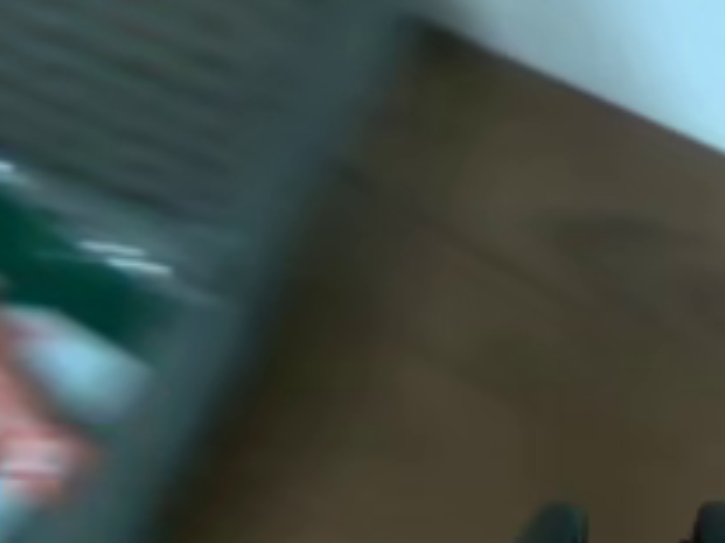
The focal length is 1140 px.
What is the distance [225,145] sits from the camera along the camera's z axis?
1.688ft

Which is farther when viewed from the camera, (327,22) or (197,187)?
(197,187)

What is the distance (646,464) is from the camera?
0.592m

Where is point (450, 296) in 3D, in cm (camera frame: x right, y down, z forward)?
(4.9, 1.3, 63.1)

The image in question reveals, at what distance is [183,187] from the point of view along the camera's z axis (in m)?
0.555

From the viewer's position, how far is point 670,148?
27.27 inches

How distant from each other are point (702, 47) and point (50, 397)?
0.386 meters

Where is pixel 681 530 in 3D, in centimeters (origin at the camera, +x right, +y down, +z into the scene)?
(16.2, 13.3, 57.5)

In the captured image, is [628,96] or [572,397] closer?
[572,397]

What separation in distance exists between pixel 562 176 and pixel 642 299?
9.1 centimetres

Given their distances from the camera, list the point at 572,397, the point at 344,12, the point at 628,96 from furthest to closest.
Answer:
the point at 628,96, the point at 572,397, the point at 344,12

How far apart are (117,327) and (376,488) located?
143 millimetres

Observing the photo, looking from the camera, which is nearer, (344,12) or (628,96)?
(344,12)

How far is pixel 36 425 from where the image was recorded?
540mm

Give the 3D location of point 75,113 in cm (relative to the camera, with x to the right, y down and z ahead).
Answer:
(-12.4, -7.2, 54.4)

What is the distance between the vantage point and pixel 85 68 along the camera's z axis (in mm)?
514

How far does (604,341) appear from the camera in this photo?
24.57 inches

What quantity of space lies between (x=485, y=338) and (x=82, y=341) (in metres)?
0.198

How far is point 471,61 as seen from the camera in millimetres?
713

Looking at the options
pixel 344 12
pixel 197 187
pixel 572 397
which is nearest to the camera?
pixel 344 12

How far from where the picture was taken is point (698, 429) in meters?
0.602

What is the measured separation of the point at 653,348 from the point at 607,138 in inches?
5.67
